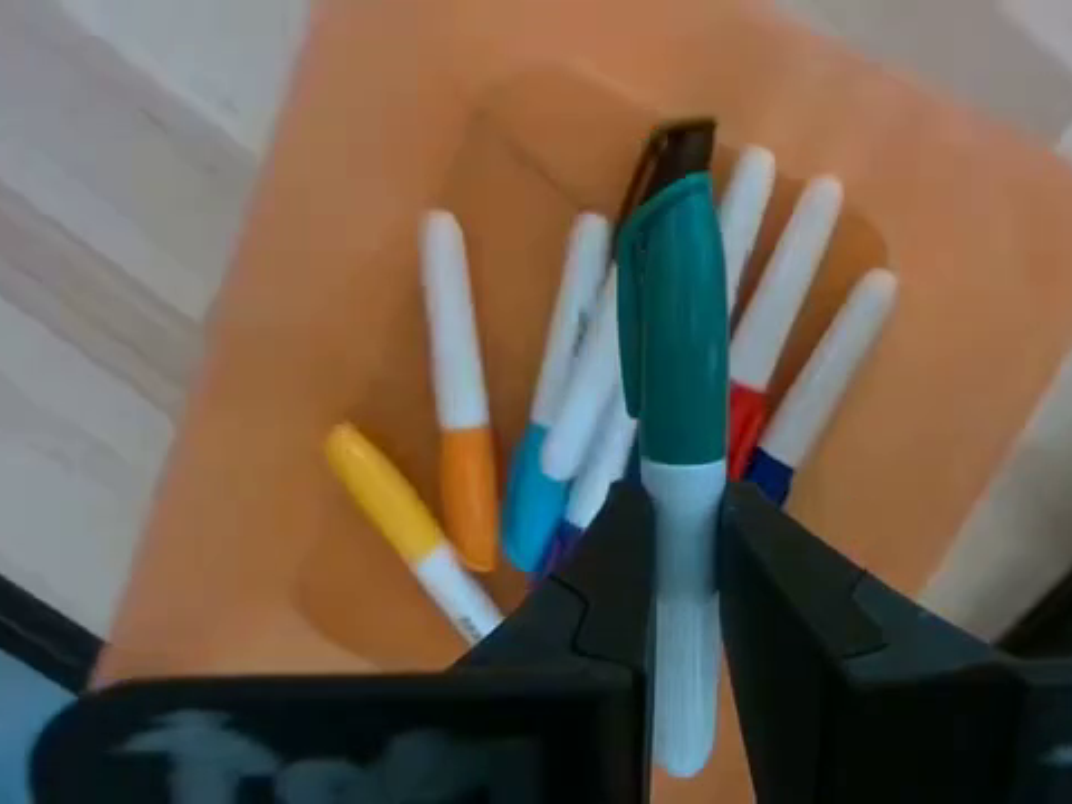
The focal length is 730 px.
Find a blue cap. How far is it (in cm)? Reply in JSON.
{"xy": [534, 501], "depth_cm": 17.6}
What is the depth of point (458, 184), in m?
0.17
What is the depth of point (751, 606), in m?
0.08
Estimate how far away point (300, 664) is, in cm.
20.3
